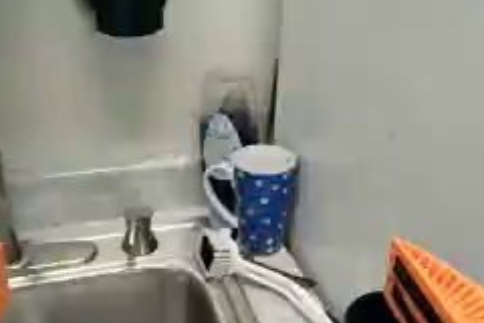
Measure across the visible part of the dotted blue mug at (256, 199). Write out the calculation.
Real size ≈ 12.6 cm
Opposite edges: (208, 199), (293, 199)
Apparent size = 293 - 208 = 85 px
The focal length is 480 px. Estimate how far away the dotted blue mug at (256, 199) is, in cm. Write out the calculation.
Distance = focal length * real size / apparent size = 480 * 12.6 / 85 = 71.2 cm
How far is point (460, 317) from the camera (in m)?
0.13
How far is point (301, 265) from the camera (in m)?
0.68
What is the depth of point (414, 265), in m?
0.16
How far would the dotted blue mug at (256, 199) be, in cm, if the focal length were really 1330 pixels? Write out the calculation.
Distance = focal length * real size / apparent size = 1330 * 12.6 / 85 = 197.2 cm
